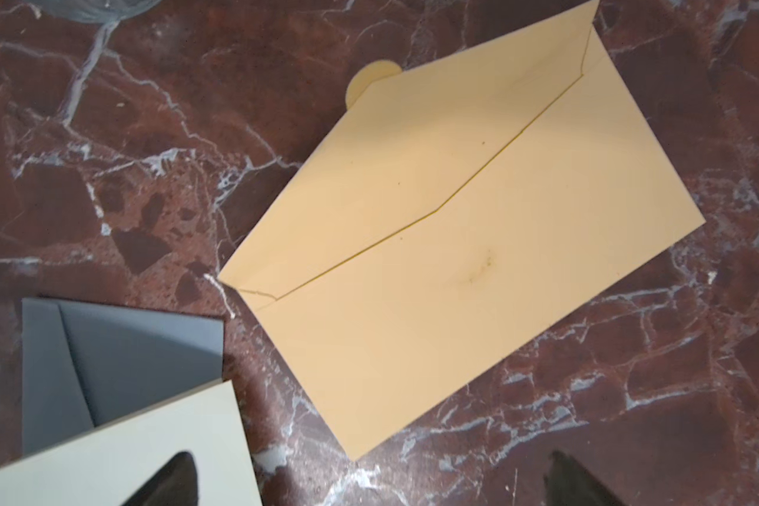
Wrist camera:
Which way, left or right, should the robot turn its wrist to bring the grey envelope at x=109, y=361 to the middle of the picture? Left.
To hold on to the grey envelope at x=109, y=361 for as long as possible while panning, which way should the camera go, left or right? Left.
